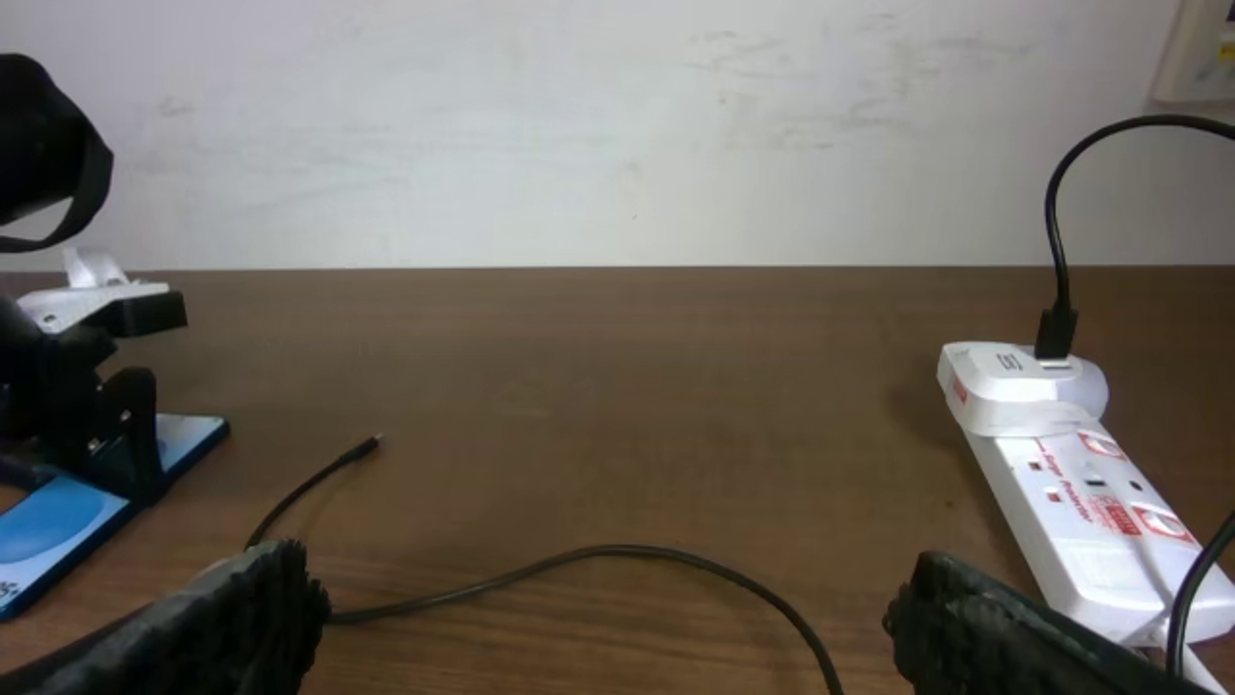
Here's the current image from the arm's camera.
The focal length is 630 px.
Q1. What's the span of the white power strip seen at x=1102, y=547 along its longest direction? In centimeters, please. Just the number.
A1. 15.5

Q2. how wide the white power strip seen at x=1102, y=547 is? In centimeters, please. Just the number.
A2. 7.0

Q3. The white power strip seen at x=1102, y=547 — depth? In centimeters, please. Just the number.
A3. 26.8

